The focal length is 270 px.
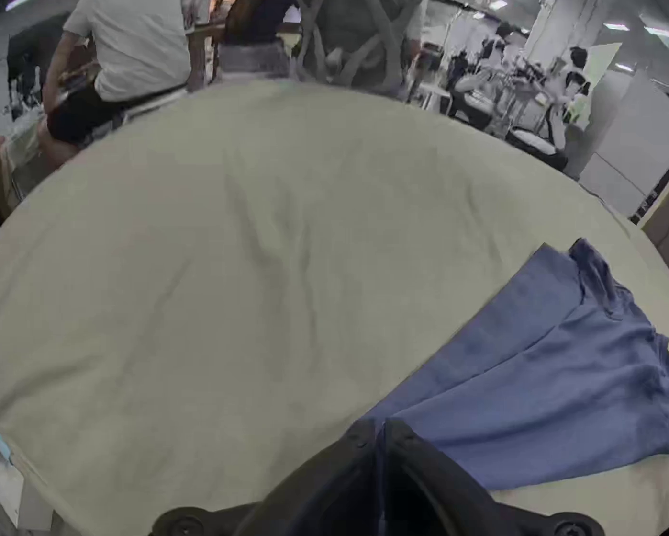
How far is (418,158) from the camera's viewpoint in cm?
47.7

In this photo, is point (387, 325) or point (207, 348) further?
point (387, 325)

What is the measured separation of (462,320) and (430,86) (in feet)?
6.892

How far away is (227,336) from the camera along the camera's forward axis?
7.65 inches

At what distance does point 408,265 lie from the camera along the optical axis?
0.889 ft

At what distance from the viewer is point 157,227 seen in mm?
270

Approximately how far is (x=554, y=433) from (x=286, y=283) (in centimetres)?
27.1

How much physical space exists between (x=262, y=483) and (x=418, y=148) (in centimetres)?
58.5

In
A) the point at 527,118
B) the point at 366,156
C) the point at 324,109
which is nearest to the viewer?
the point at 366,156

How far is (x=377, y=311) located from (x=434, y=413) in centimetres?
9.7

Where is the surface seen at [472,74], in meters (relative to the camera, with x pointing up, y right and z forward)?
(2.559, 1.595, 2.648)

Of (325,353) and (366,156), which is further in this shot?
(366,156)

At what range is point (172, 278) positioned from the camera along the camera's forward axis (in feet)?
0.742

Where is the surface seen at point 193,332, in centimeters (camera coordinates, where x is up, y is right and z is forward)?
(-4.6, -11.2, 19.3)

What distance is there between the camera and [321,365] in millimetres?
188

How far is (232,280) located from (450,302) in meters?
0.203

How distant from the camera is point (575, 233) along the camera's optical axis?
1.401ft

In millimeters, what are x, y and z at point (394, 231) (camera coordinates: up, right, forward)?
(42, 67, 306)

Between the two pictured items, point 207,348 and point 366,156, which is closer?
point 207,348

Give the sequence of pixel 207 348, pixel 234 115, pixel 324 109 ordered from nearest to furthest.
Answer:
pixel 207 348, pixel 234 115, pixel 324 109

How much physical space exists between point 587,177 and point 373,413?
351.9 centimetres

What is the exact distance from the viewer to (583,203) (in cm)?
60.8

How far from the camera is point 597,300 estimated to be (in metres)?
0.268
